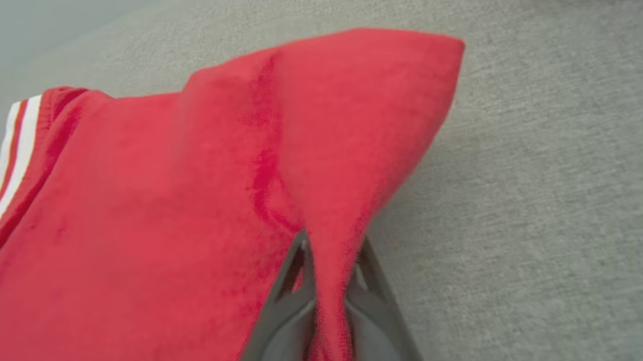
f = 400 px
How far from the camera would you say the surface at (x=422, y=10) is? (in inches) 7.8 inches.
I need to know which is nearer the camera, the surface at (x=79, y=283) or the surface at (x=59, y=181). The surface at (x=79, y=283).
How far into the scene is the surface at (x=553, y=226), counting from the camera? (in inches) 4.6 inches.
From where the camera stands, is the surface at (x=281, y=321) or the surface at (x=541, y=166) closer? The surface at (x=281, y=321).
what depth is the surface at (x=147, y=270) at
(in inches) 5.0 inches.
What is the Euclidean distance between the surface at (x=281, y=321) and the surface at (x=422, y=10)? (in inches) 6.8 inches.
